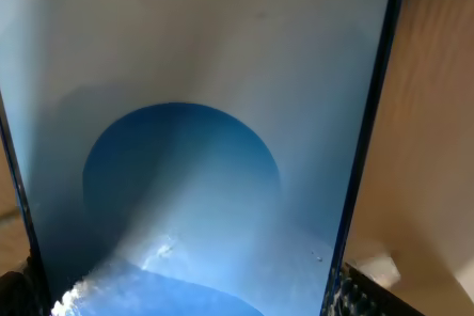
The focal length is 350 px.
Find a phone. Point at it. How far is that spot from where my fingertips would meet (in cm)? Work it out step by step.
Where the fingertips would meet: pixel (185, 282), depth ≈ 9.5 cm
Phone: pixel (184, 78), depth ≈ 6.6 cm
Ahead = object depth − fingertip depth = 6.6 − 9.5 = -2.9 cm
Right of the fingertips ≈ 0.0 cm
Down from the fingertips ≈ -4.9 cm
Straight-line distance = √(ahead² + right² + down²) = √((-2.9)² + 0.0² + (-4.9)²) = 5.7 cm
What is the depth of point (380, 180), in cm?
29.4
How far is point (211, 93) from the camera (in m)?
0.067
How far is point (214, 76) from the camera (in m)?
0.066
